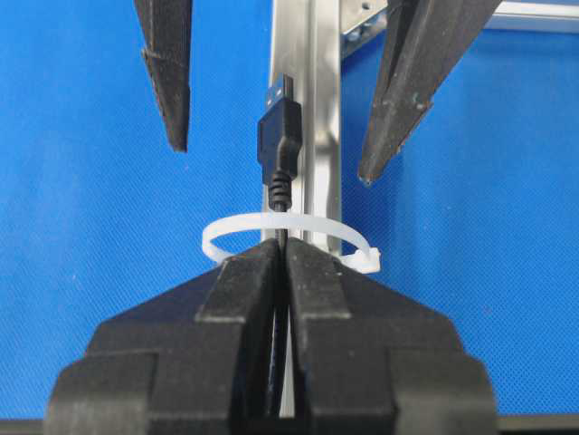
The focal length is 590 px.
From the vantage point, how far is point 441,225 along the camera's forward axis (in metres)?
0.24

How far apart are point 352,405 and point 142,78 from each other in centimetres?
22.7

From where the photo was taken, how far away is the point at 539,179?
252 millimetres

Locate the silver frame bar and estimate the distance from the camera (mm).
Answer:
(313, 91), 243 mm

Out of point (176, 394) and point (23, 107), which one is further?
point (23, 107)

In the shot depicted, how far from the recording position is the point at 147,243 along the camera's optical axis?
0.24m

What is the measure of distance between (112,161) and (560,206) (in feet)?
0.62

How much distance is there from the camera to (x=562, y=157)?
257 mm

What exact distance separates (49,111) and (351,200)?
0.14 meters

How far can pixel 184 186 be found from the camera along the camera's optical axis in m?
0.25

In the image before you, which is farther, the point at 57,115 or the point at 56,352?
the point at 57,115

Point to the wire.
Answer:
(278, 144)

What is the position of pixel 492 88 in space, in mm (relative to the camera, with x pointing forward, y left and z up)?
(272, -96, 64)

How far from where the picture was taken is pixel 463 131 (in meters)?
0.26

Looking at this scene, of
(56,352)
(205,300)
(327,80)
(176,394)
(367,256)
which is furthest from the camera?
(327,80)

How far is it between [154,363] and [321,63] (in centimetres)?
19.4

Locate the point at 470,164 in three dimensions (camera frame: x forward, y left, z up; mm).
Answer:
(255, -80, 27)

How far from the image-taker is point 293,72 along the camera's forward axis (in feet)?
0.81

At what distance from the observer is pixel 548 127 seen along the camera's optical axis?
0.26 m
